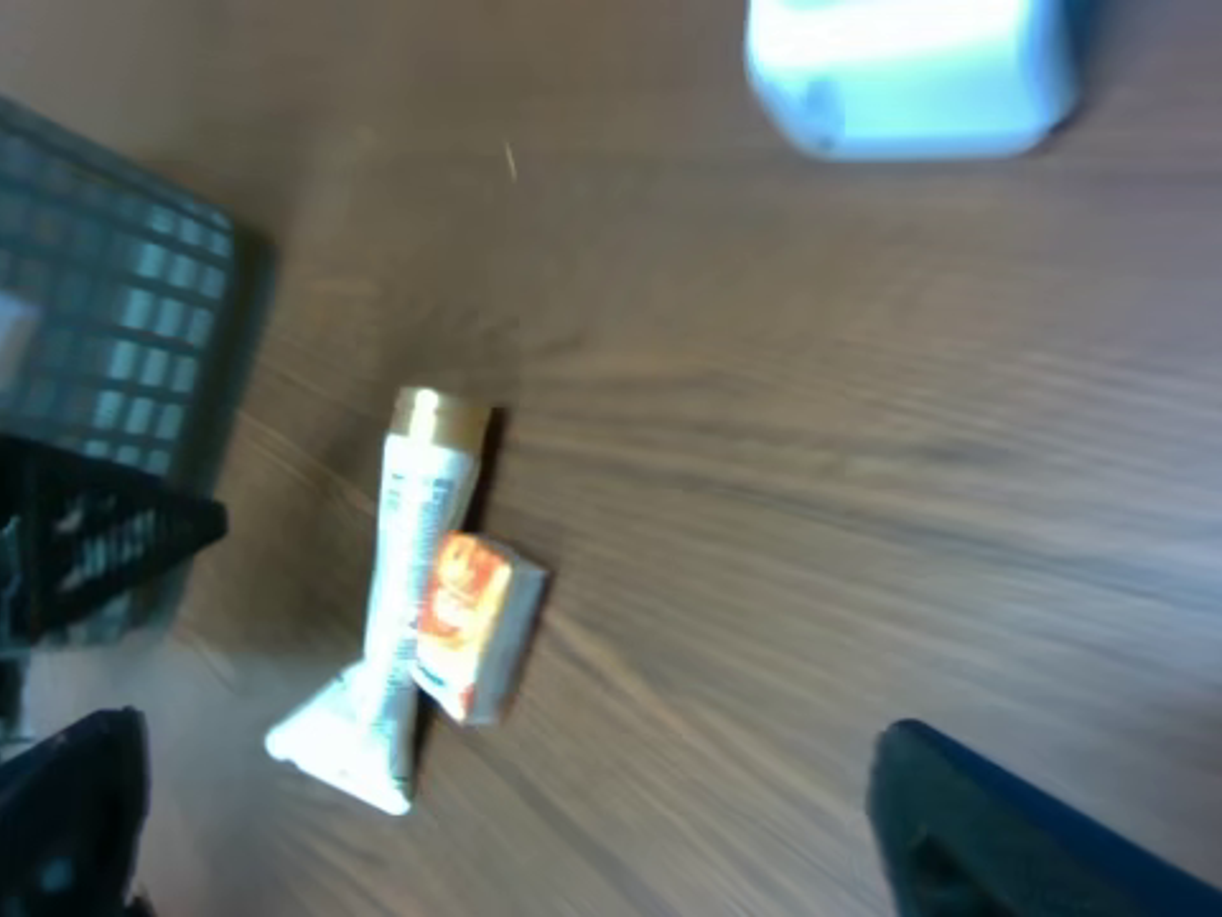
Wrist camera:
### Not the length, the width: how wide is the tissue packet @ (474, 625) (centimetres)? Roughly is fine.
5 cm

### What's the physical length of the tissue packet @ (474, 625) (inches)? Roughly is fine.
3 in

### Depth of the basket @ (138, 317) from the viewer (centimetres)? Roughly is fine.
56 cm

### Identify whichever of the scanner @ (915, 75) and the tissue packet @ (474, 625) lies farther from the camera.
the tissue packet

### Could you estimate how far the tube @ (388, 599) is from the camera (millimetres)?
377 mm

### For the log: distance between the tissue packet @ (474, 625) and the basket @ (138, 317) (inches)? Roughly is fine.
14 in

